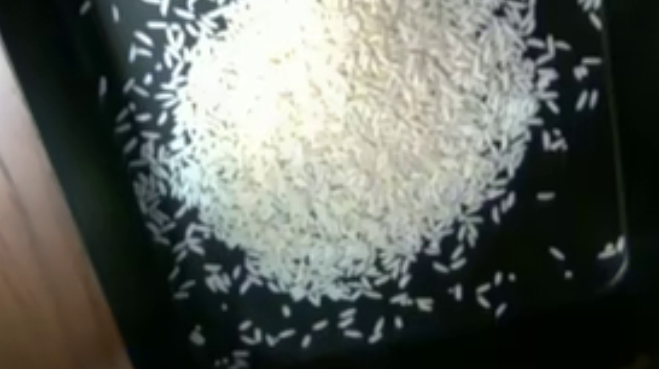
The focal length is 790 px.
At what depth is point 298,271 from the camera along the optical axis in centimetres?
29.5

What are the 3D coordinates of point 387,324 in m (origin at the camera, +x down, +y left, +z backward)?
(0.053, -0.021, -0.310)

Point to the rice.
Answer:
[351,90]

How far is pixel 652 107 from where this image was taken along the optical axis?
262 millimetres

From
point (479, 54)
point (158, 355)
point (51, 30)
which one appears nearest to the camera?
point (51, 30)

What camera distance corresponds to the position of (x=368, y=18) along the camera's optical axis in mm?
252

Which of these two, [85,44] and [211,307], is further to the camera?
[211,307]

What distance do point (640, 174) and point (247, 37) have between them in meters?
0.142

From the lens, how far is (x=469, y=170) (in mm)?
281

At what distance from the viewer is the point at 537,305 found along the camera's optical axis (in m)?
0.311

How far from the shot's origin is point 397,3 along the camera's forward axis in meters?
0.251

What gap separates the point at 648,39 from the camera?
0.833ft

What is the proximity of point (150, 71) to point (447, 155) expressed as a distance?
0.346 ft

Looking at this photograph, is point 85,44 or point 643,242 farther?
point 643,242

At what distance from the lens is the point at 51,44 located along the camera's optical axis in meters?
0.235

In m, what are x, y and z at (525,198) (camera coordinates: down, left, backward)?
(0.005, -0.068, -0.289)

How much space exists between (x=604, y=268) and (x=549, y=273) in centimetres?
2.0

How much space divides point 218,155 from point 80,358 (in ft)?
0.356
